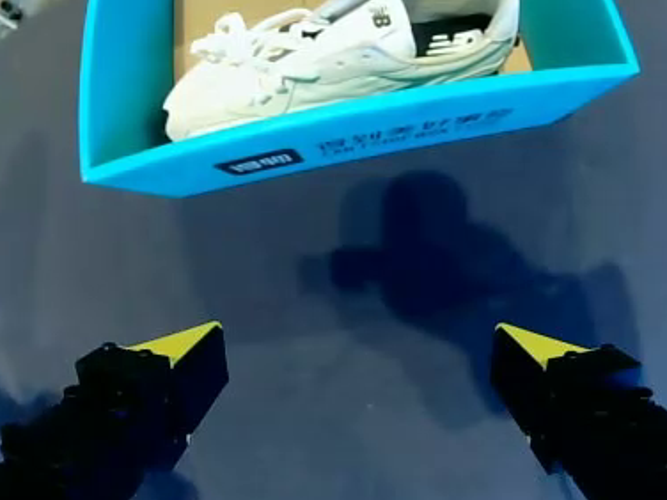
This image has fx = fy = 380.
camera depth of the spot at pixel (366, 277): 325 mm
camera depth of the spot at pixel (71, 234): 352 mm
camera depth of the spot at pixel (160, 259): 342 mm
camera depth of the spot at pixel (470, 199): 312 mm
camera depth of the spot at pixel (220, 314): 340 mm
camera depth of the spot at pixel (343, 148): 260 mm
